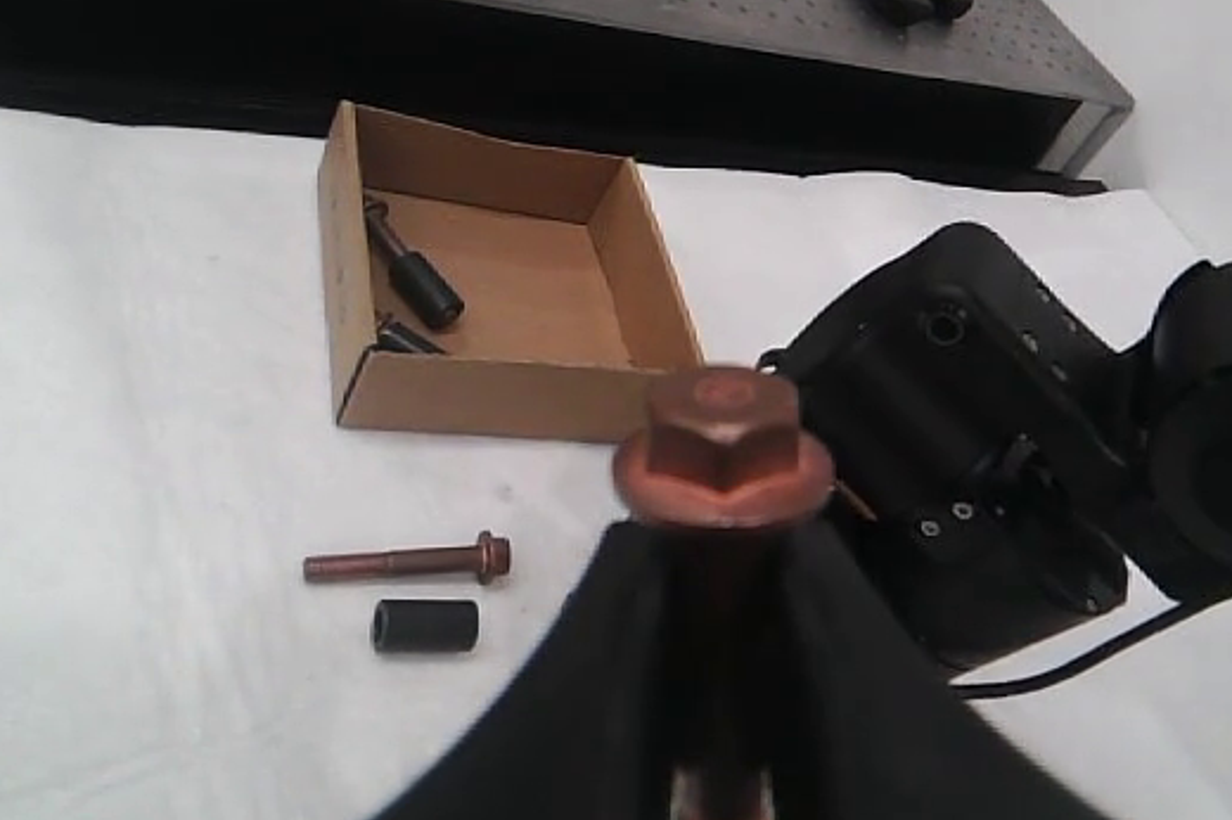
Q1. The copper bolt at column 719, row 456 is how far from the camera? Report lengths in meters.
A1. Depth: 0.100 meters.

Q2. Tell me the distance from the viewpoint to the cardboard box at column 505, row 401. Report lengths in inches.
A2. Approximately 18.8 inches.

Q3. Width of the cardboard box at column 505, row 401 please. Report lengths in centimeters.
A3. About 15.8 centimeters.

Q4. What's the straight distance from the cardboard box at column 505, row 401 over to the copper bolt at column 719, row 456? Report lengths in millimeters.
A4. 388 millimeters or so.

